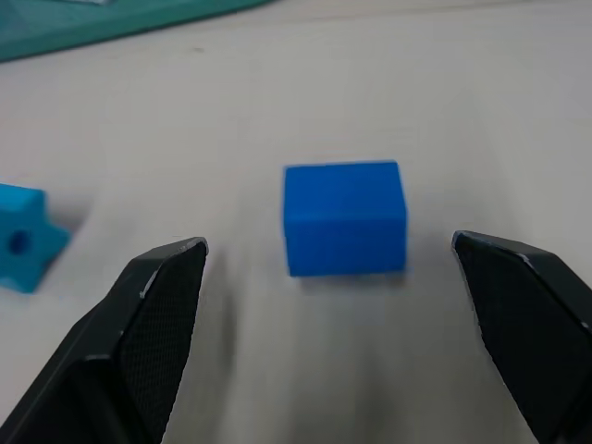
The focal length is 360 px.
Find the real distance, not the image one, between the spot at pixel (161, 380) and the dark blue block at (343, 230). In centimetres, please. Answer in a sentence. I get 5.1 centimetres.
How much deeper does the spot at pixel (513, 225) sit in the image than the dark blue block at (343, 230)? In centimetres, please. Tell me briefly. Around 2.2 centimetres deeper.
How far is it from the spot at pixel (215, 316) over to the spot at pixel (315, 233)? In centimetres, please. Tell me briefly. 3.9 centimetres or so.
How much is the distance from the spot at pixel (525, 253) to the spot at pixel (350, 278)? In centimetres, please. Tell me briefly. roughly 4.6 centimetres
The spot at pixel (280, 343) vs the spot at pixel (525, 253): how much deeper into the scene is the first? In centimetres, please. Tell me briefly. 2.5 centimetres more distance.
What distance is the spot at pixel (350, 278) from the camera at? In centimetres, please. Answer in a sentence. I'd say 10.4 centimetres.
Camera-to-spot at pixel (215, 316) range? In centimetres, please. Tell me briefly. 10.3 centimetres.
What's the depth of the spot at pixel (315, 233) in this frame? In centimetres, please. Answer in a sentence. That's 8.9 centimetres.
